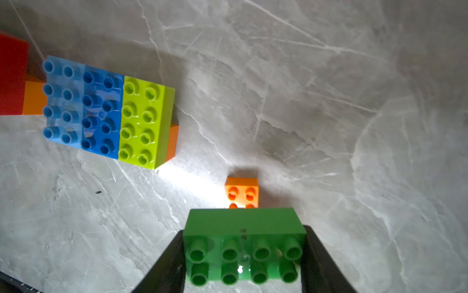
With only the camera's flash as light, would the orange lego brick seen at 241,188 receive less flash light than the green brick seen at 252,238? yes
Should the photographer's focus distance for the orange lego brick seen at 241,188 be set farther or nearer compared with that for the green brick seen at 252,238? farther
